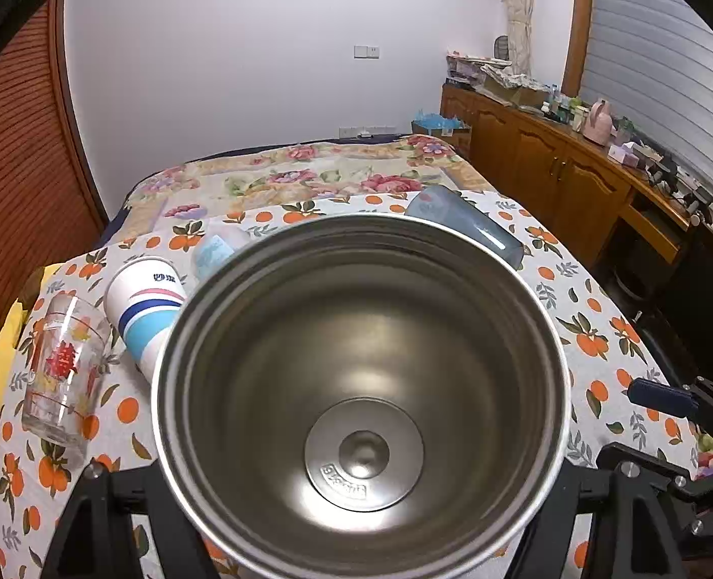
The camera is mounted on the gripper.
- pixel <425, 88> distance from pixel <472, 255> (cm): 236
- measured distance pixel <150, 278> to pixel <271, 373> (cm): 14
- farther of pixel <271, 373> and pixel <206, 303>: pixel <271, 373>
